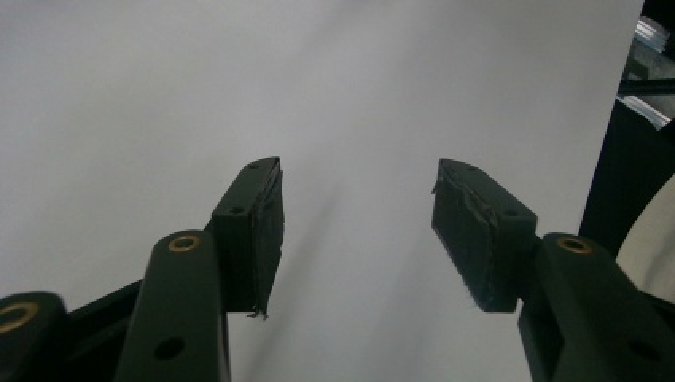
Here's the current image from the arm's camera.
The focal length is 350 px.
Q: Say how far the point at (174, 255) is from the point at (589, 118). [centimeters] Just the number.
A: 26.4
Q: Say how far the point at (516, 257) is from the point at (443, 62). [centimeters] Just the number.
A: 16.9
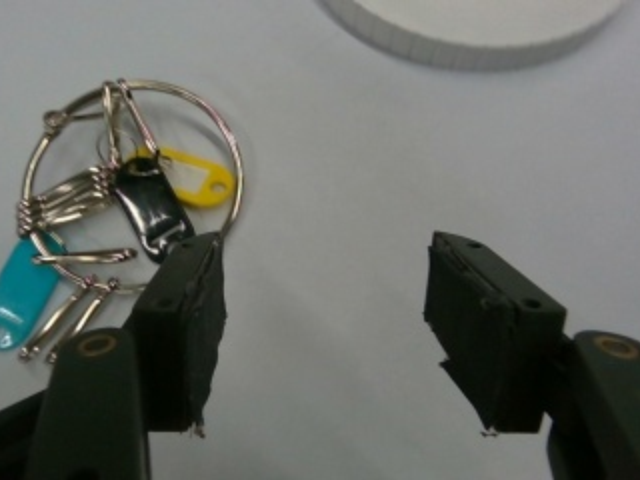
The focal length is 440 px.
Q: Say how far the point at (485, 279) is from the point at (129, 55). [centimeters] Just the number.
A: 19.7
Q: Say how far the point at (195, 395) is from the point at (251, 313). [centimeters] Just the number.
A: 9.8
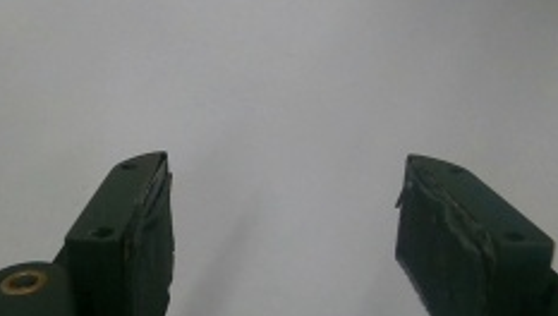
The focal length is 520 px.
Q: Say how far the point at (314, 247) is from the point at (226, 278). [centimeters] Just the number.
A: 3.2
Q: Say how far the point at (231, 281) is from the point at (25, 190). [centimeters] Just the number.
A: 6.9
